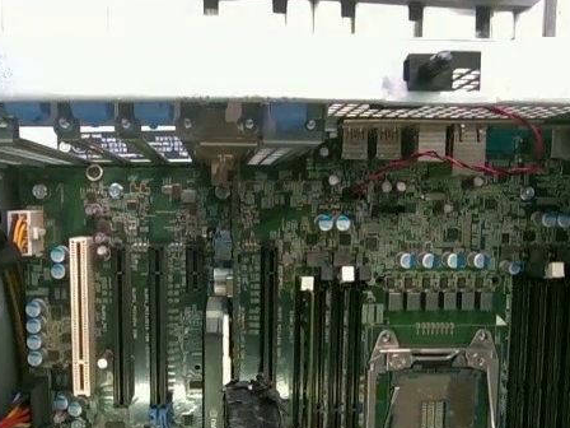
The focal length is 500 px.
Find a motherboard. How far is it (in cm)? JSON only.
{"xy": [341, 278], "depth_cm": 26.3}
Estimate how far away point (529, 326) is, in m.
0.283
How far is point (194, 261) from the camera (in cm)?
27.6
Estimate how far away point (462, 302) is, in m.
0.277
